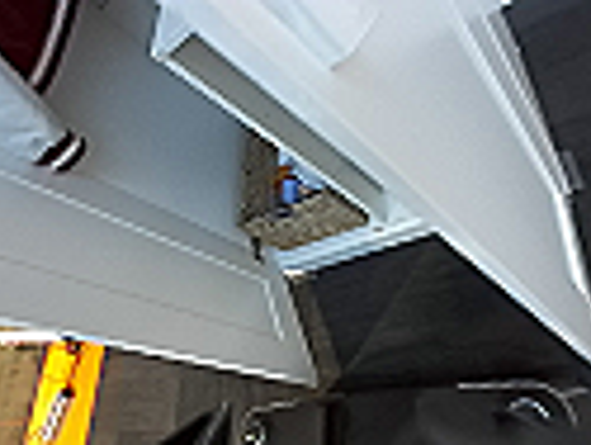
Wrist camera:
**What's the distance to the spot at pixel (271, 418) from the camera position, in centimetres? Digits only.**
88.8

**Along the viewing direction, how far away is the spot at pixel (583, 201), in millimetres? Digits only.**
905

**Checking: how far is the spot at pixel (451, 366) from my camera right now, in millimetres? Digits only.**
956

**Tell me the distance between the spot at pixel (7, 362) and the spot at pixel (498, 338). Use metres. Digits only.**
2.762

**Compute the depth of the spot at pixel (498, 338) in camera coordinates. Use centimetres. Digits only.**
91.5

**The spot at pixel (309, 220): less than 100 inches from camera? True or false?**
True.

